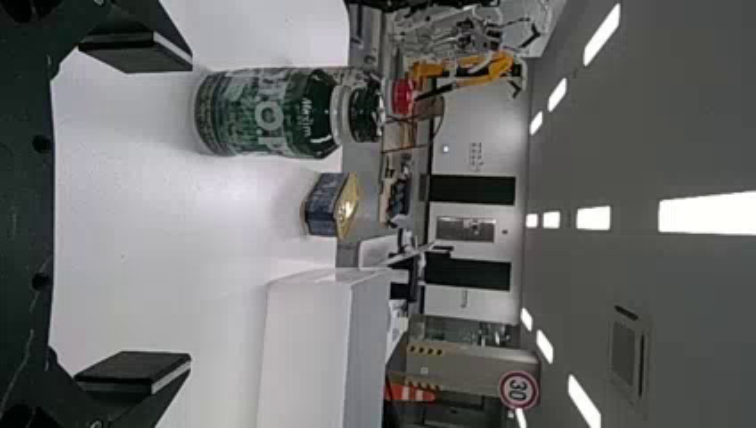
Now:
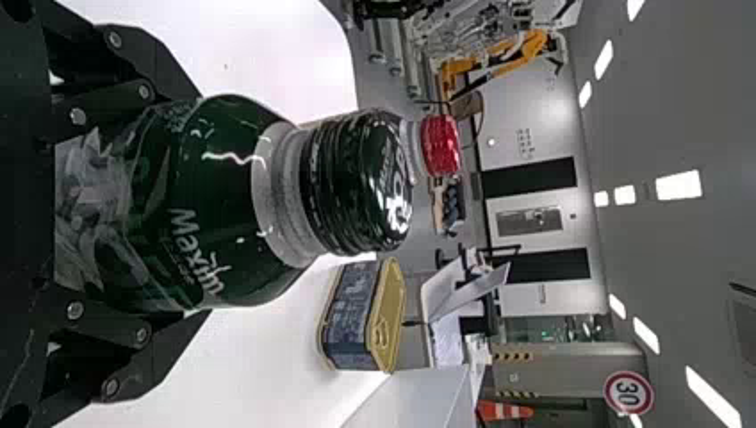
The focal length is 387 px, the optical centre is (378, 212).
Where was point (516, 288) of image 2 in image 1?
[441, 289]
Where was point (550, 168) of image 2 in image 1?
[493, 184]
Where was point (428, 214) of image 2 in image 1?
[375, 202]
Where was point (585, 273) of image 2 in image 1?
[505, 286]
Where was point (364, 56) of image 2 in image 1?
hidden
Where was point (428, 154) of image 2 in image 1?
[395, 99]
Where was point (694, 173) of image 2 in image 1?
[607, 209]
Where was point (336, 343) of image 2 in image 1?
[313, 212]
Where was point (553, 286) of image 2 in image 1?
[475, 293]
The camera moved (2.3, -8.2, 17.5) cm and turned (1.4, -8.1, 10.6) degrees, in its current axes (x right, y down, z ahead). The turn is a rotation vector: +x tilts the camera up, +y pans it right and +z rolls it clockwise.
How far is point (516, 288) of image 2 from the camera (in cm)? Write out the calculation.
Match in image 1: (441, 289)
Lens distortion: small
Corrected for the turn = (441, 289) rotated by (-1.4, 8.1, -10.6) degrees = (514, 283)
Parallax in y = 283 - 288 = -5 px, too small to triangulate
Depth by eye ~ 810.1 cm
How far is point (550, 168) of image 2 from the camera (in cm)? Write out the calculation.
Match in image 1: (493, 184)
Lens distortion: small
Corrected for the turn = (493, 184) rotated by (-1.4, 8.1, -10.6) degrees = (548, 165)
Parallax in y = 165 - 168 = -3 px, too small to triangulate
Depth by eye ~ 724.2 cm
